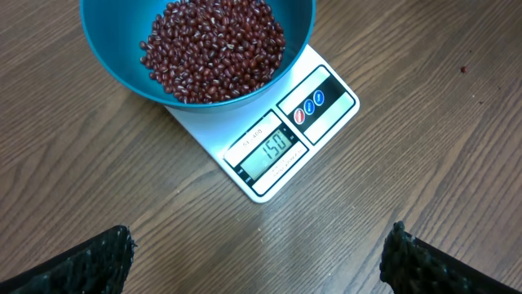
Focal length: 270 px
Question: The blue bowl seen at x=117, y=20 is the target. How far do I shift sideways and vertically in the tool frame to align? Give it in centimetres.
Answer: left by 11.8 cm; up by 7.2 cm

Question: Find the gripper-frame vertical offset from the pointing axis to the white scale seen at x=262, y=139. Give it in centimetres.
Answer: down by 3.4 cm

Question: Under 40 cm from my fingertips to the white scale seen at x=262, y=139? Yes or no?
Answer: yes

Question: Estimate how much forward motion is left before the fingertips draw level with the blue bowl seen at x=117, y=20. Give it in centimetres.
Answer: 16.7 cm

